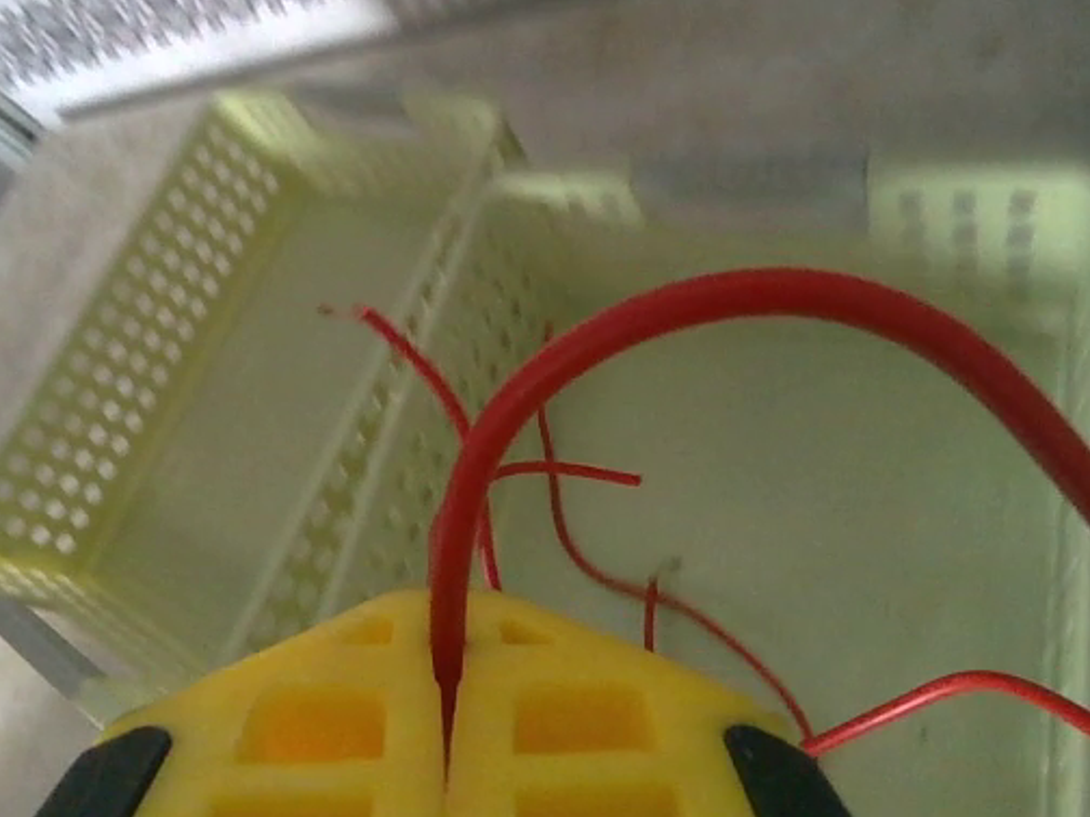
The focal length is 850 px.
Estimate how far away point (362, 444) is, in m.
0.322
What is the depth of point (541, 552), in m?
0.346
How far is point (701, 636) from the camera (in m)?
0.301
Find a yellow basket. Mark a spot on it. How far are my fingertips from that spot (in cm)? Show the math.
Where the fingertips would meet: at (438, 637), depth ≈ 9.3 cm
Yellow basket: at (180, 474), depth ≈ 47.1 cm
Forward = object depth - fingertip depth = 47.1 - 9.3 = 37.8 cm
Right of the fingertips ≈ -14.1 cm
Down from the fingertips ≈ 5.3 cm
Straight-line distance = √(forward² + right² + down²) = √(37.8² + (-14.1)² + 5.3²) = 40.7 cm
